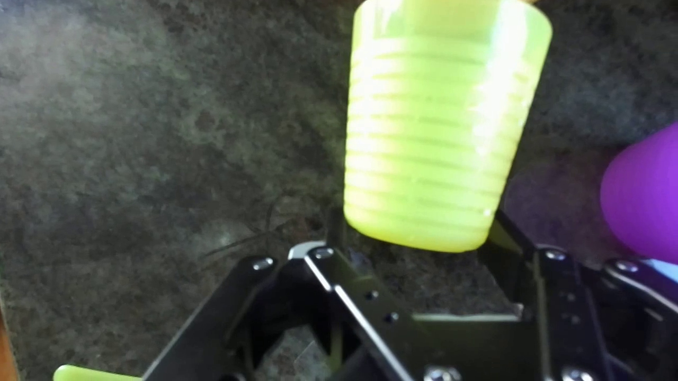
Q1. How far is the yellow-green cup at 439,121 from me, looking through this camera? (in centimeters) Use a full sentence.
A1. From the viewpoint of this photo, the yellow-green cup at 439,121 is 12.3 cm away.

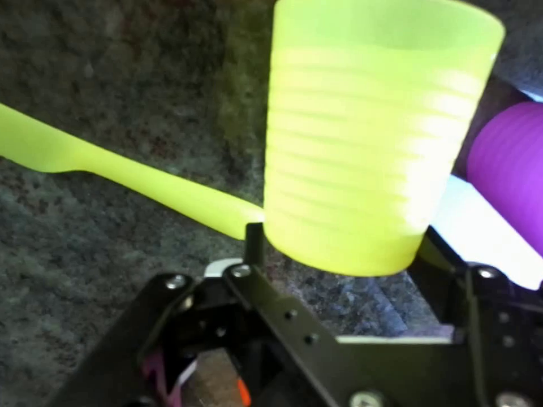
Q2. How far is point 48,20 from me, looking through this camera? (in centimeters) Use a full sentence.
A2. From the viewpoint of this photo, point 48,20 is 14.9 cm away.

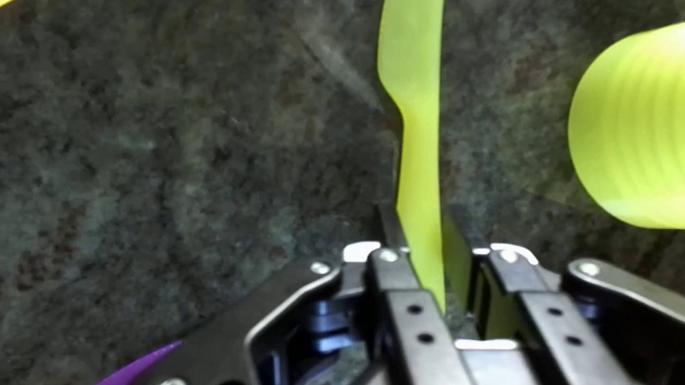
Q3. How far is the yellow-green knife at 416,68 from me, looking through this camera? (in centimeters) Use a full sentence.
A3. From the viewpoint of this photo, the yellow-green knife at 416,68 is 17.2 cm away.

